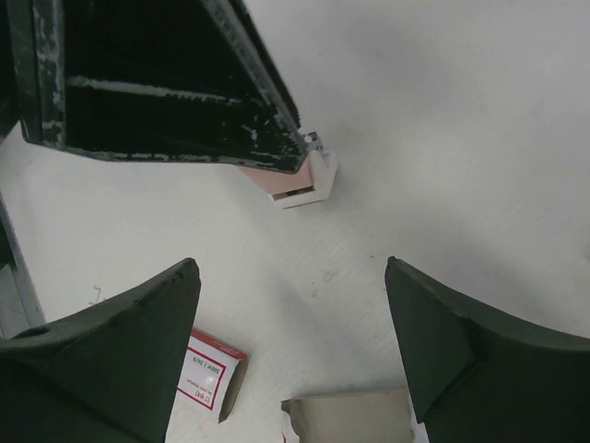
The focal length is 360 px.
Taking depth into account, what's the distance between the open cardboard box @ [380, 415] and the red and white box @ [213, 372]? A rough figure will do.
10cm.
